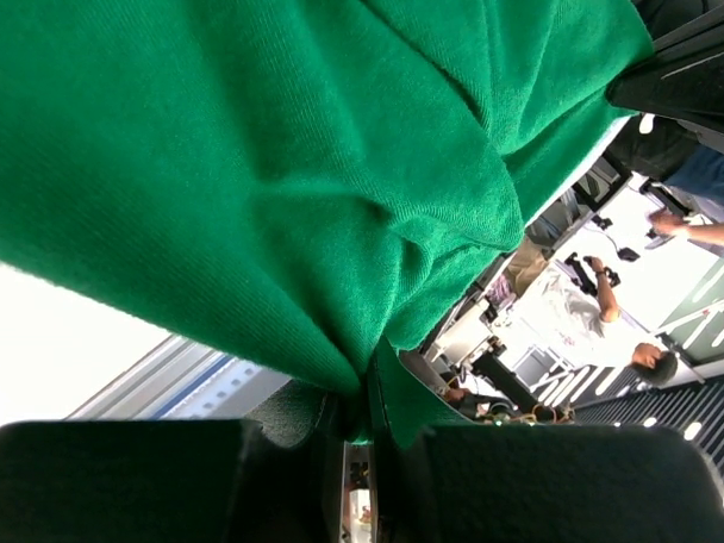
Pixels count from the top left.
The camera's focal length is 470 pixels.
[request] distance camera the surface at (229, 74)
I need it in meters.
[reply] 0.093 meters
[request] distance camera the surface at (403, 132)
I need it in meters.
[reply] 0.120 meters
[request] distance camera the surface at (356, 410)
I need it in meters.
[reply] 0.107 meters
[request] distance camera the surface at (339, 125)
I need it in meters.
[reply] 0.107 meters
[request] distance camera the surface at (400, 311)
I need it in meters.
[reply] 0.150 meters
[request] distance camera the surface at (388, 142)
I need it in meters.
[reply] 0.118 meters
